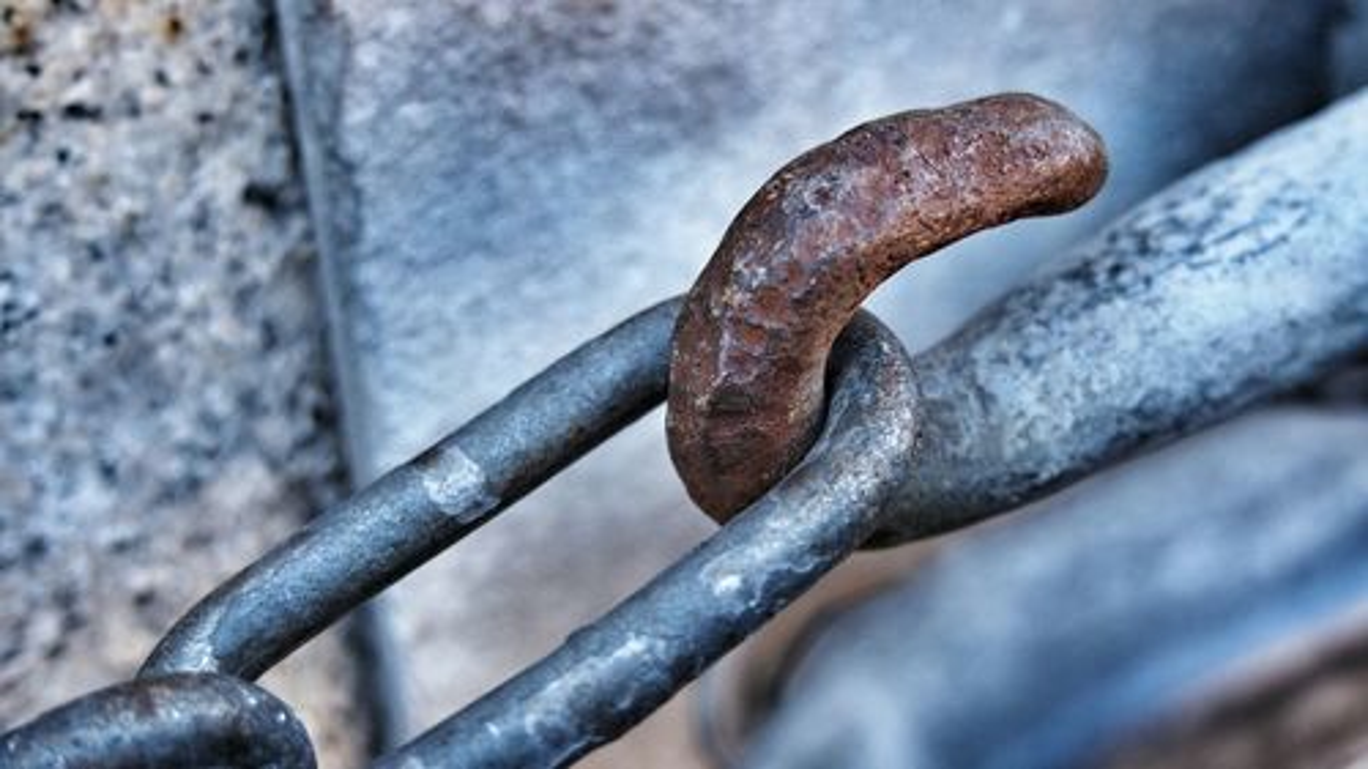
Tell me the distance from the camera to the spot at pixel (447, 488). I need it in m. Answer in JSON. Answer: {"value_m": 0.207}
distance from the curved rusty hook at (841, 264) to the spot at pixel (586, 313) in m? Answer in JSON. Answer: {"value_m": 0.058}
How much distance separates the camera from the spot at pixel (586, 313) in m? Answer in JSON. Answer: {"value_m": 0.253}
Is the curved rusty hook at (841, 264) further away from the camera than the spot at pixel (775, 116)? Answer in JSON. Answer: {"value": false}
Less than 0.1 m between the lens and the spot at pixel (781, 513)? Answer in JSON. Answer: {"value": false}
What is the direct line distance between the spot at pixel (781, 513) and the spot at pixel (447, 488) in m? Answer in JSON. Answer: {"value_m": 0.027}
